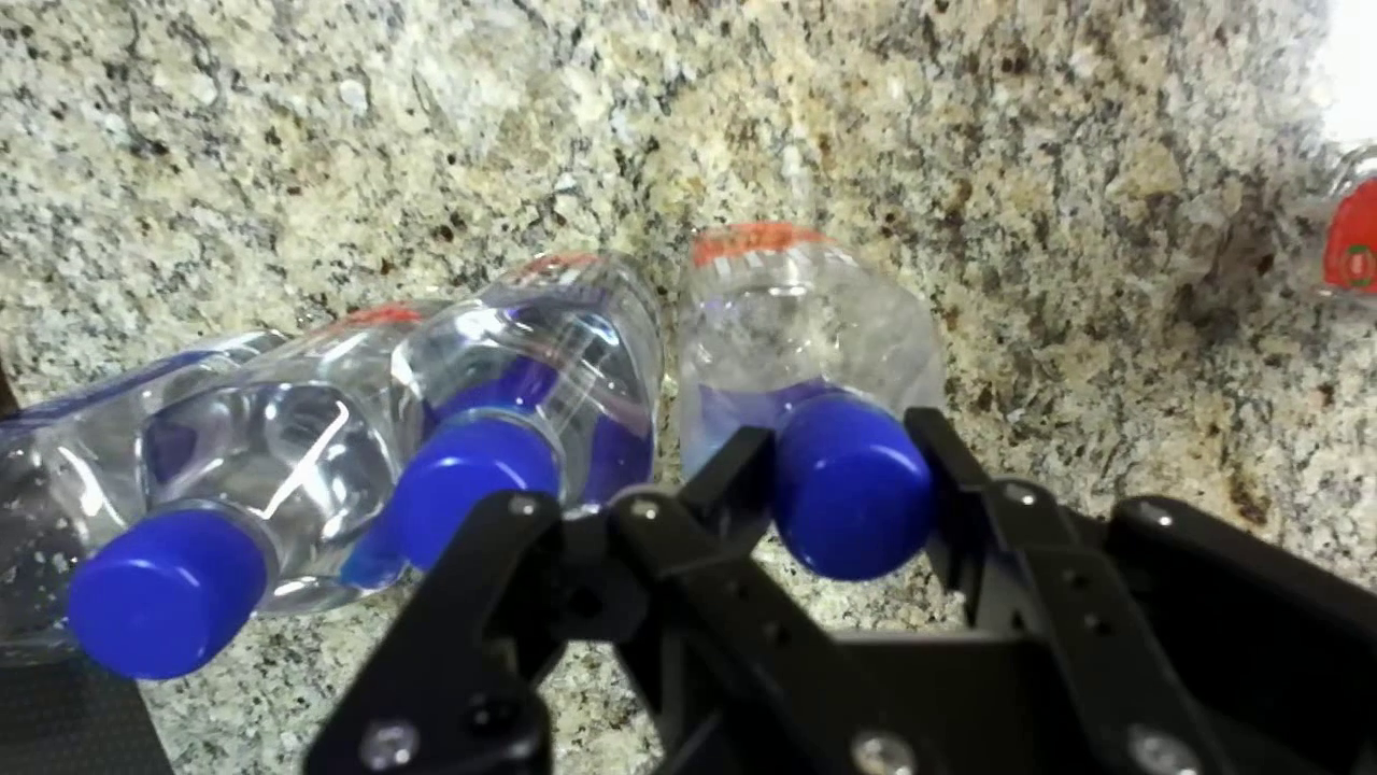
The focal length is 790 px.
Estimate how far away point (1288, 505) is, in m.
0.346
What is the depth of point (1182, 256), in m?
0.315
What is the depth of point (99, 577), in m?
0.150
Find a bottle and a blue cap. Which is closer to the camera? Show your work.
Bottle: pixel (69, 439), depth ≈ 20.2 cm
Blue cap: pixel (165, 593), depth ≈ 15.2 cm
Comparison: 15.2 < 20.2
Closer to the camera: blue cap
